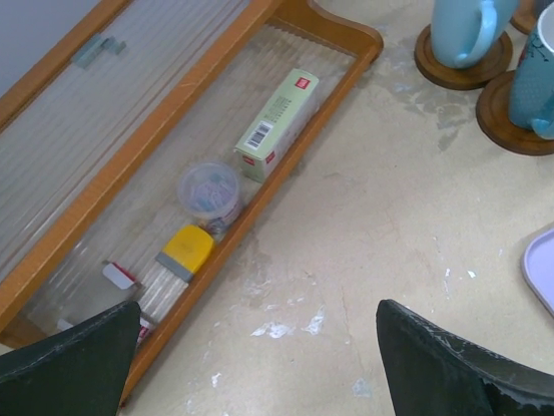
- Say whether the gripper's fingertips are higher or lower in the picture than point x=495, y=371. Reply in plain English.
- The gripper's fingertips are higher in the picture.
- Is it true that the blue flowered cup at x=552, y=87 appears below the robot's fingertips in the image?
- Nope.
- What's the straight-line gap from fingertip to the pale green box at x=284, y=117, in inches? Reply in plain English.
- The gap between the jaw tips and the pale green box at x=284, y=117 is about 11.4 in.
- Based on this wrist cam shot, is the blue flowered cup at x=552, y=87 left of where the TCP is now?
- nope
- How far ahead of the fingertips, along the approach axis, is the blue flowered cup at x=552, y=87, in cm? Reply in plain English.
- Only counting the approach direction, the blue flowered cup at x=552, y=87 is forward of the fingertip plane by 24.8 cm.
